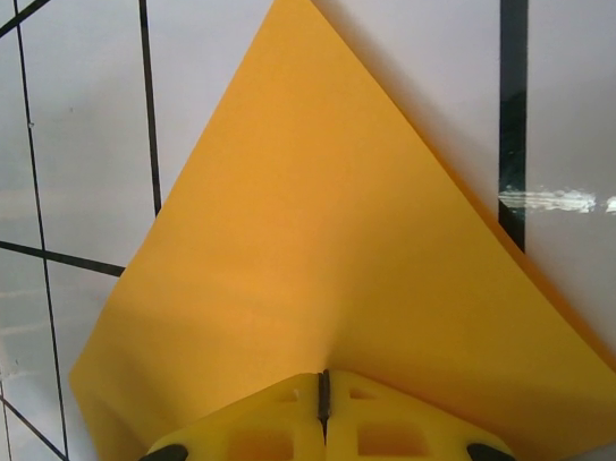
Can you tell how far the spot at (489,399) is from the camera? Roughly is fine. -> About 0.07 m.
From where this photo was taken, how far away is the spot at (23,329)? Roughly is fine. -> About 0.23 m.
Next, the distance between the spot at (34,255) and the spot at (489,399). Roughly is fine. -> About 0.21 m.
what is distance of the spot at (221,242) to the camera
Roughly is fine. -> About 0.11 m.
